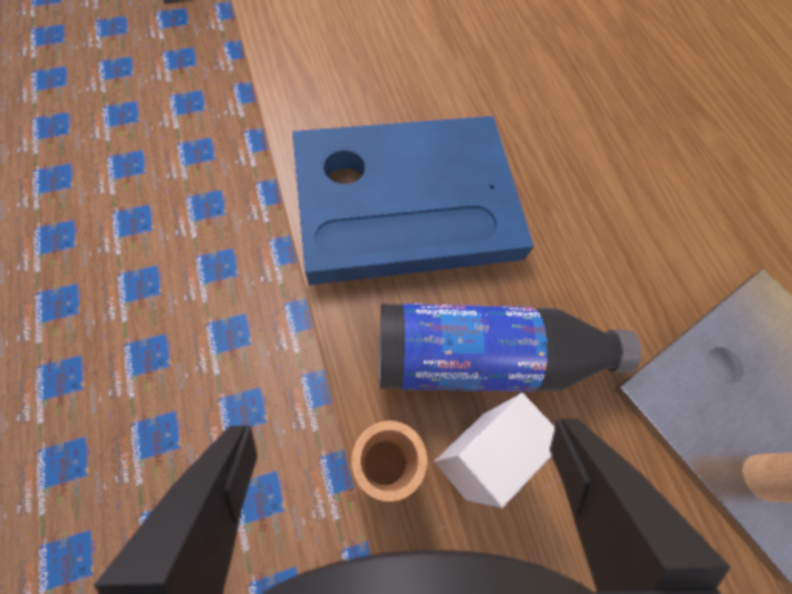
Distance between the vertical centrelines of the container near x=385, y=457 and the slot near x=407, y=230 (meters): 0.17m
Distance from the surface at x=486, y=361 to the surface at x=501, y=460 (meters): 0.07m
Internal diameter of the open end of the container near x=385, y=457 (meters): 0.03m
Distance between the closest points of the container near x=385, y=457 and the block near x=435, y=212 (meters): 0.12m
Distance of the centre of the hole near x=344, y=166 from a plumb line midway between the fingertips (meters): 0.23m
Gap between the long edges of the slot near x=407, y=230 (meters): 0.03m
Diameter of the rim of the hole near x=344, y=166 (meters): 0.04m
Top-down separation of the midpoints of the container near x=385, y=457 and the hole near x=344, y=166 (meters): 0.23m
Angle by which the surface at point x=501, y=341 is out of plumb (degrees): 83°
